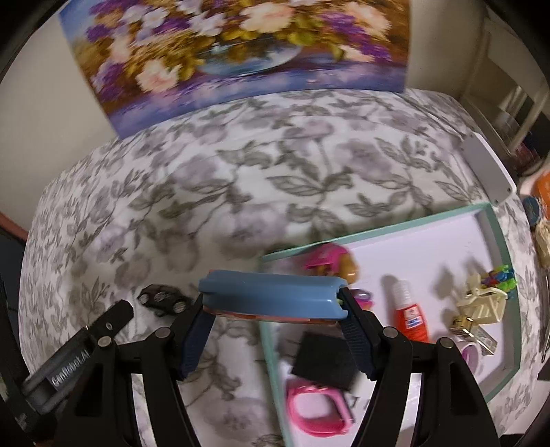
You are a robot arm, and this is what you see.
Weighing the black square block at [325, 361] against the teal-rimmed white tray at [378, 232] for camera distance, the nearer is the black square block.
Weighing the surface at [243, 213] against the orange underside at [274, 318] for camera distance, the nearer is the orange underside at [274, 318].
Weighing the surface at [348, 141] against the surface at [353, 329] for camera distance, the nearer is the surface at [353, 329].
